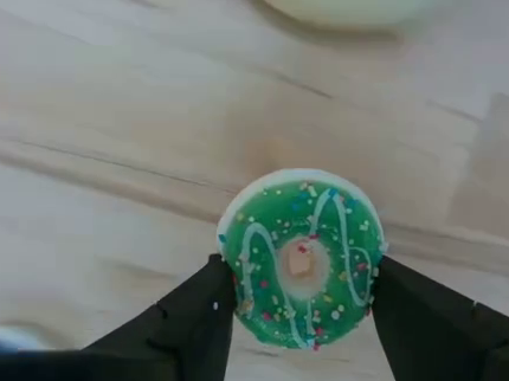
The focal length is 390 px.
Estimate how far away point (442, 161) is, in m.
0.124
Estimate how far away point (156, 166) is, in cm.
13.1
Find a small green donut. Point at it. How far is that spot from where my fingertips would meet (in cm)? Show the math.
Where the fingertips would meet: pixel (302, 270), depth: about 10.9 cm
Small green donut: pixel (300, 230), depth: about 9.8 cm
Forward = object depth - fingertip depth = 9.8 - 10.9 = -1.1 cm
Right of the fingertips: about -0.2 cm
Down from the fingertips: about -1.2 cm
Distance = sqrt(forward^2 + right^2 + down^2) = sqrt((-1.1)^2 + (-0.2)^2 + (-1.2)^2) = 1.6 cm
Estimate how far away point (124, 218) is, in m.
0.136
